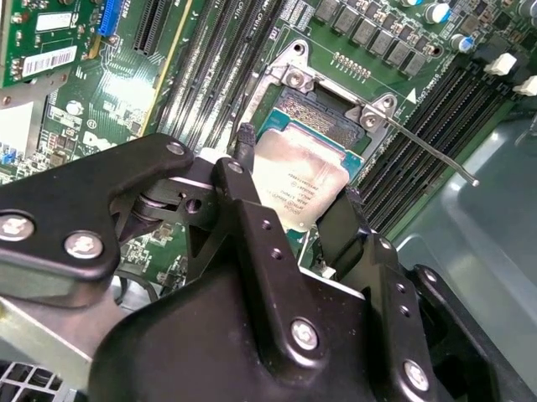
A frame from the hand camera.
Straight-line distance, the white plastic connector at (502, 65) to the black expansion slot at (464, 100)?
2.5 centimeters
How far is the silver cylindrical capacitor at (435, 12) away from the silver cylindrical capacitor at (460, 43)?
2.0 centimeters
